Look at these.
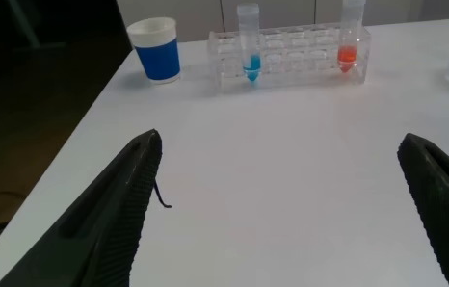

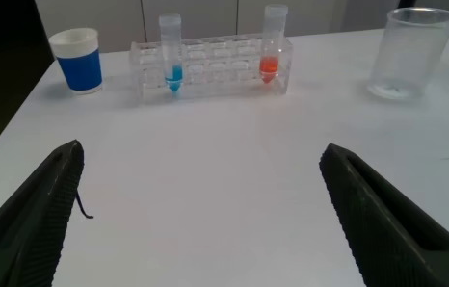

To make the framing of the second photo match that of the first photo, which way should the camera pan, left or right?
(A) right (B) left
(B)
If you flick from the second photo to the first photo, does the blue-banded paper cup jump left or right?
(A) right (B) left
(A)
